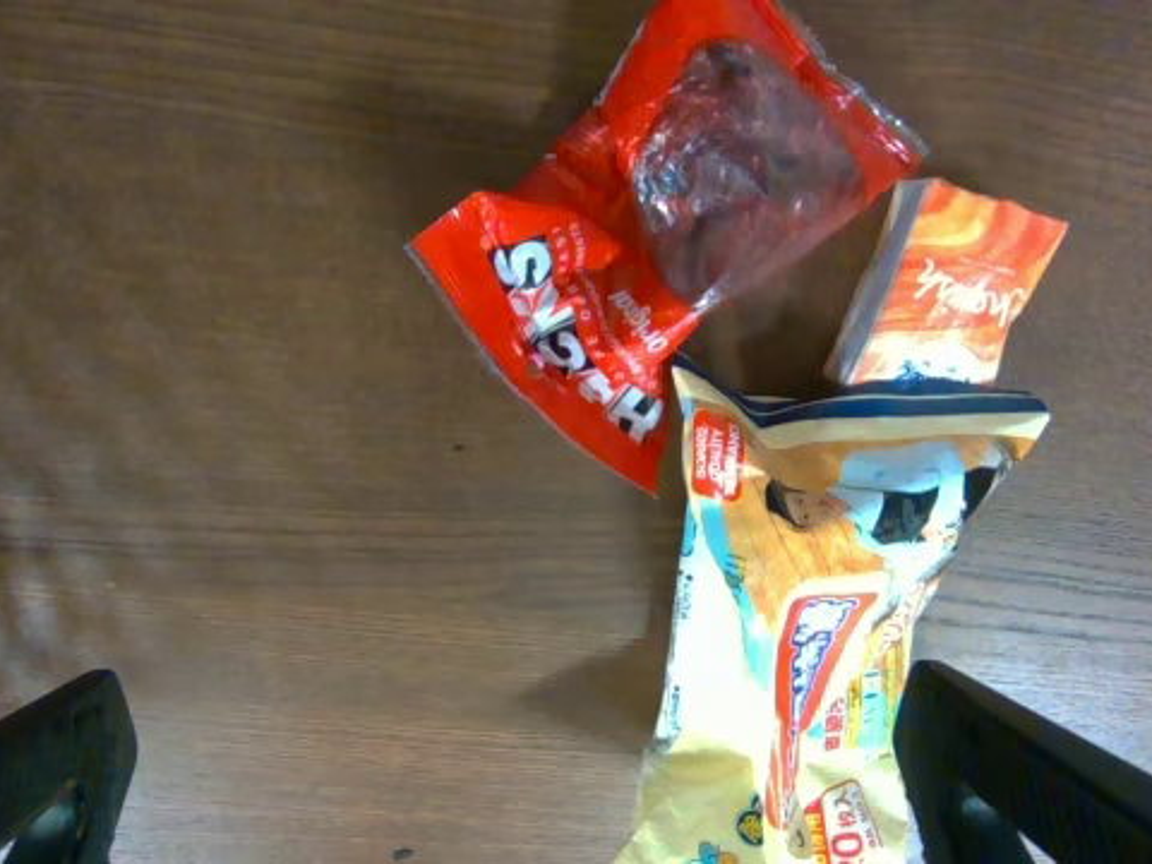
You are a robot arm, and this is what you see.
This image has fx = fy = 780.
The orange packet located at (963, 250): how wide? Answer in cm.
5.2 centimetres
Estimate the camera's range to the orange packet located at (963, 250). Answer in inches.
10.1 inches
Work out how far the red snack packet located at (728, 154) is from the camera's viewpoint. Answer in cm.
24.2 centimetres
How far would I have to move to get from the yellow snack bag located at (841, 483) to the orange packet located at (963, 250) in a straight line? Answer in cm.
8.9 centimetres
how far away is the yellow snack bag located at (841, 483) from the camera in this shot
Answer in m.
0.246 metres
